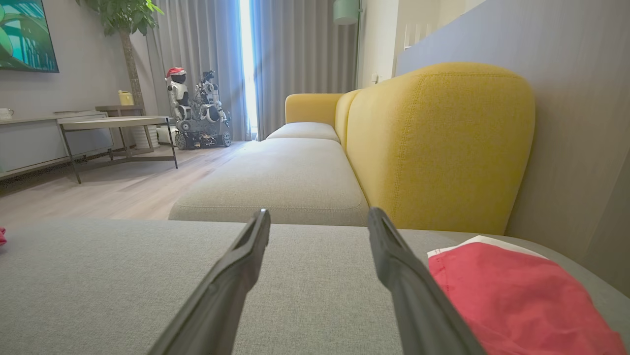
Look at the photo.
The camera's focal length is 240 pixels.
By my estimate, the folded garment located at (512, 296) is 9.0 inches from the camera.
The distance from the spot at pixel (196, 267) to the spot at pixel (197, 34) is 162.4 inches.
The extra depth of the spot at pixel (313, 22) over the spot at pixel (567, 318) is 118.6 inches.
